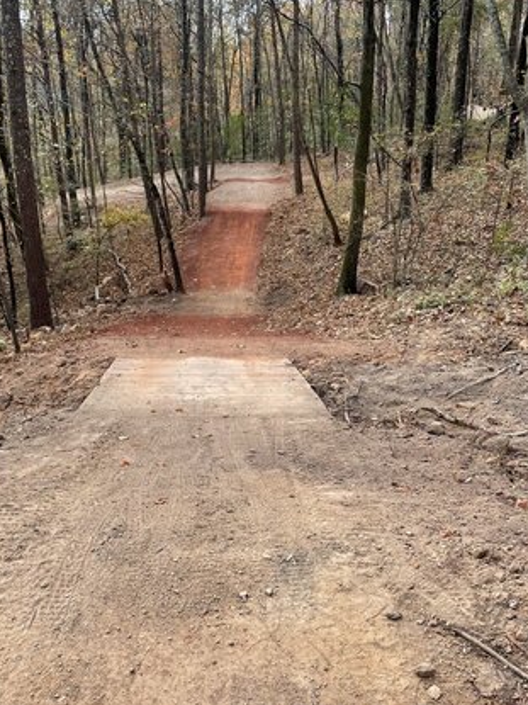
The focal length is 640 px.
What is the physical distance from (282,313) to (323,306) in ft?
4.38

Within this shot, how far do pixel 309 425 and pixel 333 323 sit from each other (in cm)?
544

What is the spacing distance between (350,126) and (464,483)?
10807mm

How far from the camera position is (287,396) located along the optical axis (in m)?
6.85

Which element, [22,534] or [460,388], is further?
[460,388]

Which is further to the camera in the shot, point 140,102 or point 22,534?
point 140,102

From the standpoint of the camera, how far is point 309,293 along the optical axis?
48.0 ft

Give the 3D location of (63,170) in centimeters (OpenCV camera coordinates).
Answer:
(-603, -545, 1920)

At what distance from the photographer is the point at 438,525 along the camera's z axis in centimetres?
400

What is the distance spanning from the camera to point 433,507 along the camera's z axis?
425 cm

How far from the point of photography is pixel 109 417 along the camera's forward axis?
20.4ft

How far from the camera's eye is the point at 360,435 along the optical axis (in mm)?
5658

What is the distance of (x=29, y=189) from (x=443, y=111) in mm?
16747

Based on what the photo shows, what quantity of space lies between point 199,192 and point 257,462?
1838cm

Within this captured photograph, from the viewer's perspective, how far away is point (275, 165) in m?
33.6

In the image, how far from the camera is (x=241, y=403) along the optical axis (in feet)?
21.8

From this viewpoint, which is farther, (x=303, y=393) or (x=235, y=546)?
(x=303, y=393)

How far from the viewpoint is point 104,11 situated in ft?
52.6

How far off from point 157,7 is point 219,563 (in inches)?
757

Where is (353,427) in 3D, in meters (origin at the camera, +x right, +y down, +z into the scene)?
(0.82, 0.69, 5.92)

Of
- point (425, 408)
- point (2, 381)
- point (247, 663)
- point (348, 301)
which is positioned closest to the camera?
point (247, 663)

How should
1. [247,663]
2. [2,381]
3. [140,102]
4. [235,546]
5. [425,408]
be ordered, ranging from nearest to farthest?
[247,663] → [235,546] → [425,408] → [2,381] → [140,102]

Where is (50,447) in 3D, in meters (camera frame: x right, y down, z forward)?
(-1.87, 0.83, 5.50)
